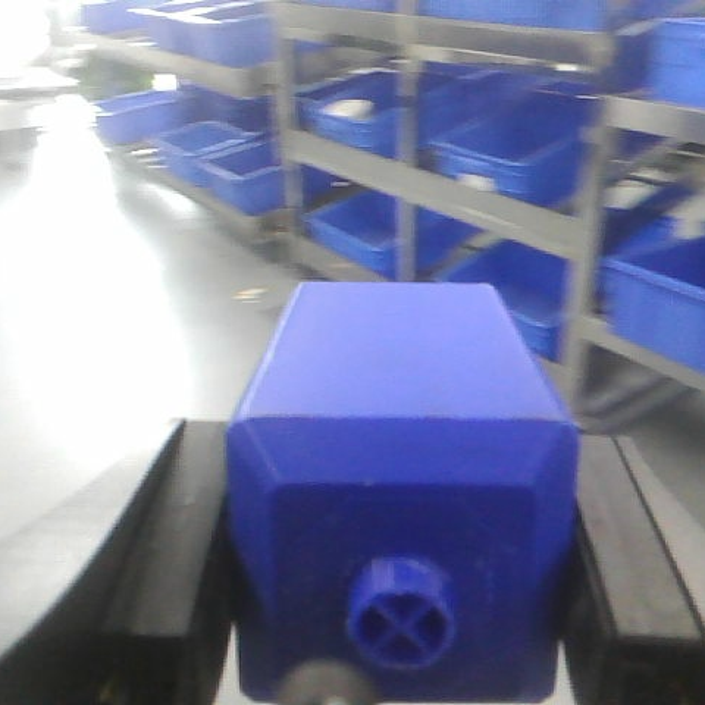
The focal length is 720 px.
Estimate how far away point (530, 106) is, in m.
2.09
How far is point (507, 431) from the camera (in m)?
0.09
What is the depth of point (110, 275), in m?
3.00
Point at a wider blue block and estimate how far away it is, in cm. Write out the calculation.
Pixel: (403, 439)
Edge pixels: (229, 492), (575, 492)
Size in pixels = 575 - 229 = 346 px
True size: about 4.3 cm
Depth = focal length * true size / size in pixels = 720 * 4.3 / 346 = 8.9 cm
